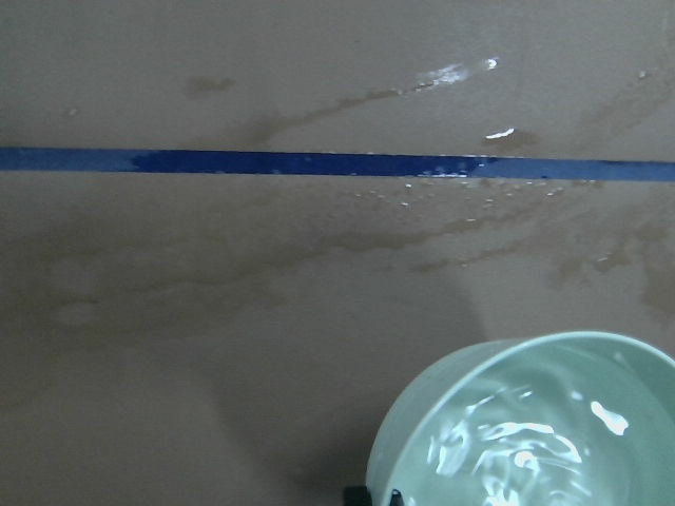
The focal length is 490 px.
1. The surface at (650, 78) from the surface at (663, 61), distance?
That's roughly 13 mm.
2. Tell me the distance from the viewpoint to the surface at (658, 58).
About 251 mm from the camera.
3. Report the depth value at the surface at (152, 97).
Its depth is about 213 mm.
